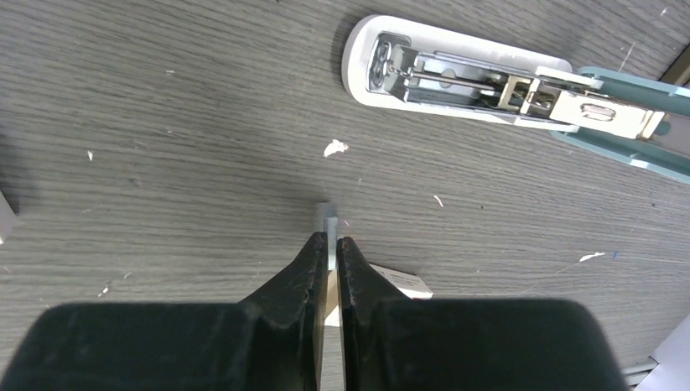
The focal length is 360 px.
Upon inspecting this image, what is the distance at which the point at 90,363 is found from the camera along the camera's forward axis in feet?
0.098

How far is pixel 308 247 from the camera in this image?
12.5 cm

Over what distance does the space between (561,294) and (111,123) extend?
0.311 m

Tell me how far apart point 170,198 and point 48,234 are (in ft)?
0.132

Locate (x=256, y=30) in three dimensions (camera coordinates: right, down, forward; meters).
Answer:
(-0.028, -0.051, 0.113)

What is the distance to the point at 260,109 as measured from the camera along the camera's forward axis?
0.410ft

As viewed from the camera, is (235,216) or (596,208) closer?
(235,216)

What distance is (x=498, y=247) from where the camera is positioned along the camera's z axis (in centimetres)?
21.8

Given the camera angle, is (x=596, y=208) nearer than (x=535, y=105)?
No

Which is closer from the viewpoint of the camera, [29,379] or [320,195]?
[29,379]

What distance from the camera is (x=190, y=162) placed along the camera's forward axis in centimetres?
12.5

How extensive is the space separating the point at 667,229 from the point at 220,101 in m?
0.354

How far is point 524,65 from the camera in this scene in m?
0.147

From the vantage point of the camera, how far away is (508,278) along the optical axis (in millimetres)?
240

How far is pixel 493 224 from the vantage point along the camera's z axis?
0.205 meters

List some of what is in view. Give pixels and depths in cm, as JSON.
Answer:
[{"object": "small stapler", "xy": [457, 79], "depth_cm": 12.6}]

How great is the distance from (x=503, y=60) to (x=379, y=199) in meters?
0.075

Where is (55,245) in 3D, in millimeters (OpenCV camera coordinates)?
(-99, 17, 121)
